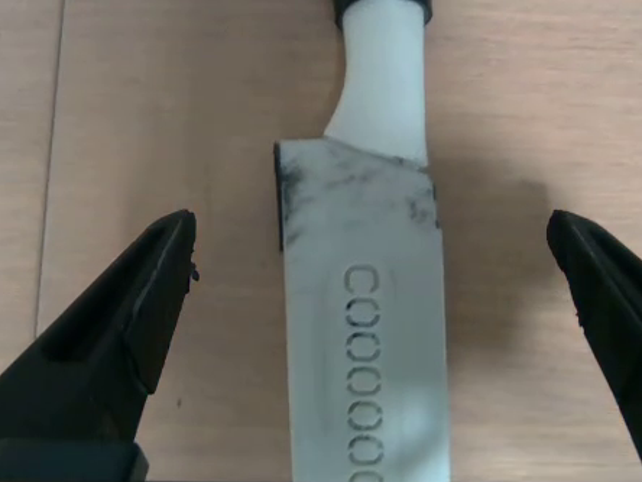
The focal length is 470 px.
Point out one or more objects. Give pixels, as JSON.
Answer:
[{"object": "knife", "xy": [363, 249]}]

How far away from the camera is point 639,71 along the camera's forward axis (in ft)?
0.541

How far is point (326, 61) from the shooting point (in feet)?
0.567

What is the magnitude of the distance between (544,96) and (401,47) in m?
0.060

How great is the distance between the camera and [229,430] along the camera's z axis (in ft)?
0.519

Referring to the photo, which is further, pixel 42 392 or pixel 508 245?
pixel 508 245

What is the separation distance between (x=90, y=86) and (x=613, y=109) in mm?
189

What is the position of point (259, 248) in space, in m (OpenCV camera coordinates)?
(-0.021, 0.003, 0.165)

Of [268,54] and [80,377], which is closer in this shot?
[80,377]

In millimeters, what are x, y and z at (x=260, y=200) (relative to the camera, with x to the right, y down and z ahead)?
(-21, -14, 168)

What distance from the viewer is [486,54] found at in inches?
6.68

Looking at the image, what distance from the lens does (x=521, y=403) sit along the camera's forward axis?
0.519 feet

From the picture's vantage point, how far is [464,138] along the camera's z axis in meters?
0.169

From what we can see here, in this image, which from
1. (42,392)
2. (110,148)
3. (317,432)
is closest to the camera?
(42,392)

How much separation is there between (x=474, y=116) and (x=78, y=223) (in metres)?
0.145

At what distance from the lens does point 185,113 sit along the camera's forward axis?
0.173m

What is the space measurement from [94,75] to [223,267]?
0.085m

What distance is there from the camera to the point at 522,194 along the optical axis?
0.166 m
